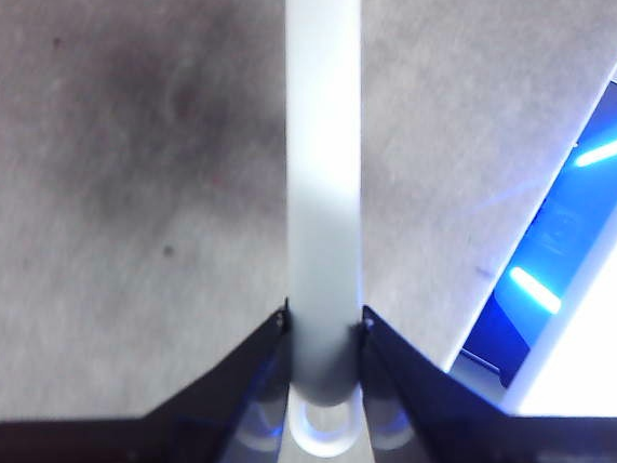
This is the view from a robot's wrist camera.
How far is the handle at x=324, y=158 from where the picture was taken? 11.1cm
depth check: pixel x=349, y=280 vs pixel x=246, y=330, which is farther pixel x=246, y=330
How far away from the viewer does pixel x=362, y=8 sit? 23.6cm
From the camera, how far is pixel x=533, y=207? 23.3cm
